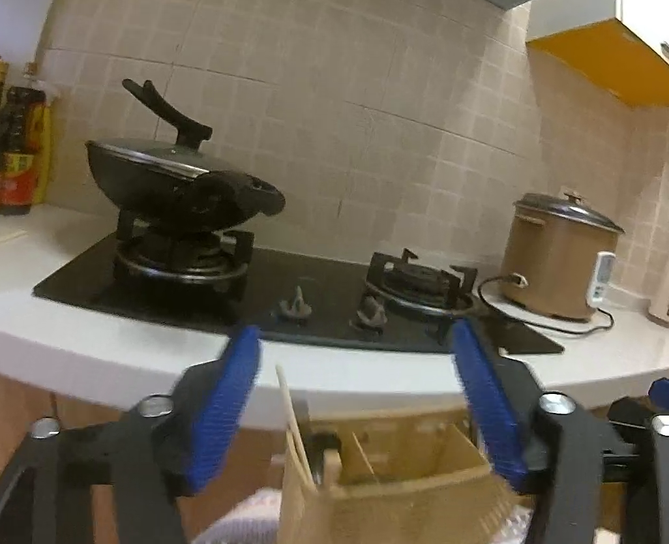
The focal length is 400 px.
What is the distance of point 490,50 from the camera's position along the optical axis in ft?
2.949

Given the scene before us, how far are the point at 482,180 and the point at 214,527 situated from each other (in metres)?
0.982

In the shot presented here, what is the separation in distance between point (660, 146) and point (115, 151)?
1473 millimetres

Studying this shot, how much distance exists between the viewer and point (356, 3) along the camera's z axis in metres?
0.796

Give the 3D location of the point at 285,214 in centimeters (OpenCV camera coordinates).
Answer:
(-11.3, -12.9, 90.6)

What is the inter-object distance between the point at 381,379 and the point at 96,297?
0.323 meters

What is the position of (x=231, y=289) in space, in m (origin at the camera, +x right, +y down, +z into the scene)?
(-0.142, 0.026, 0.545)

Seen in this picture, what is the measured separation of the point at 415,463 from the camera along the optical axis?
0.953 ft

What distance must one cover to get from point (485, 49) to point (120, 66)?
92.1cm

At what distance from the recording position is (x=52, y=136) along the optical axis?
2.372 ft

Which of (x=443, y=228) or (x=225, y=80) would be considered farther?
(x=443, y=228)

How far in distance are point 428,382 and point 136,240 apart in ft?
1.581

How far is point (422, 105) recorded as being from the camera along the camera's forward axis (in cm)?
90.4

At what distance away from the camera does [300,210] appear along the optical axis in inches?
35.83

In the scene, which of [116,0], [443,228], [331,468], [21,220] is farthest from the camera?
[443,228]

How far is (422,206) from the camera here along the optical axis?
97.7 cm

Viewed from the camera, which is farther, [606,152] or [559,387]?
[606,152]

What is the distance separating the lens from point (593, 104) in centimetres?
101.8

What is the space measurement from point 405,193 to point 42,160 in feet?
2.852

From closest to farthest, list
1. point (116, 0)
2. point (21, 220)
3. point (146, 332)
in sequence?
point (146, 332) → point (21, 220) → point (116, 0)

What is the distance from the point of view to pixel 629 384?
497mm

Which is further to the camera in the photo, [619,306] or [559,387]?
[619,306]

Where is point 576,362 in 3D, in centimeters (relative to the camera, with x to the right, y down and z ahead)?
(36.5, 14.9, 52.2)
